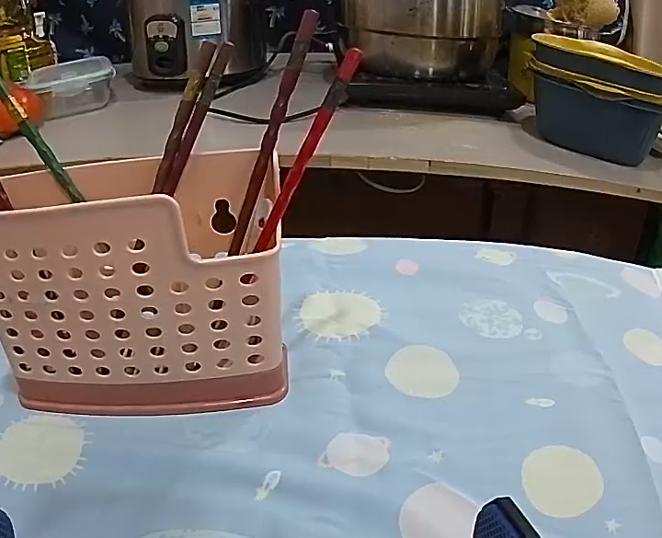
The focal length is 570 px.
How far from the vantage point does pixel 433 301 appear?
44.9cm

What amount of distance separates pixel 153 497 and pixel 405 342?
0.678 feet

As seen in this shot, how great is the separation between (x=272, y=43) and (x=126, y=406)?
1.04 meters

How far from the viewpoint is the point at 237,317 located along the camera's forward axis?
1.044 feet

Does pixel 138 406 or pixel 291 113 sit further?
pixel 291 113

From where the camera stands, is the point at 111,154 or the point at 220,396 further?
the point at 111,154

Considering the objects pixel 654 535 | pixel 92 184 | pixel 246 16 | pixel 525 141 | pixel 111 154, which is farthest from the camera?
pixel 246 16

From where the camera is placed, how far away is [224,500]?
0.28m

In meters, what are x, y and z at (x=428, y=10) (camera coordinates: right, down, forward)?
(0.148, -0.374, 0.757)

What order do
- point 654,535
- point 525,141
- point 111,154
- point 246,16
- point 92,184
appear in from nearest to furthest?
point 654,535, point 92,184, point 111,154, point 525,141, point 246,16

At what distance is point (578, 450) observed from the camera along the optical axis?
1.039 feet

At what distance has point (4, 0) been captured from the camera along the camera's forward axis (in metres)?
0.84

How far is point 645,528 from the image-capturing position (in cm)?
26.4

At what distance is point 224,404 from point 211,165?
0.482ft

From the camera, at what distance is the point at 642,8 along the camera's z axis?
0.90 meters

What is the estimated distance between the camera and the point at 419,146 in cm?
69.3

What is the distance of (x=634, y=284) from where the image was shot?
1.623 ft

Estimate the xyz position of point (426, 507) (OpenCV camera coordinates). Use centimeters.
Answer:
(5.4, 12.4, 28.2)

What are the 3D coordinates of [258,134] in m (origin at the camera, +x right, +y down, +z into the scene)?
(-0.089, -0.174, 0.718)

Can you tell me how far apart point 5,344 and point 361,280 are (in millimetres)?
281

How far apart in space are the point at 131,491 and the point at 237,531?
0.219 feet

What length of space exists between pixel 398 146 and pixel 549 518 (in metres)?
0.50

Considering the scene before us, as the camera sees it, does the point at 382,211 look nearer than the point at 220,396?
No
